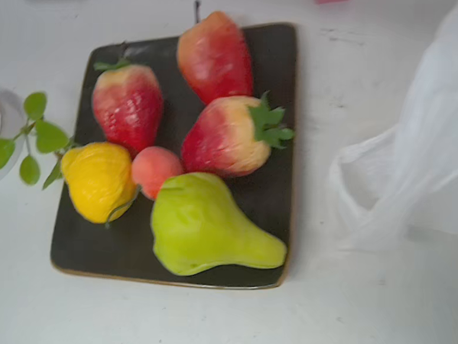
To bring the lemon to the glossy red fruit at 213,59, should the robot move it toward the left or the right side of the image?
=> right
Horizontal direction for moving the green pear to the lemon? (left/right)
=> left
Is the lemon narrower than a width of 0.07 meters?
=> Yes
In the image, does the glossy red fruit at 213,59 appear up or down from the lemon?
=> up
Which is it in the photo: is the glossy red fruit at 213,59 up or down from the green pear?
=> up
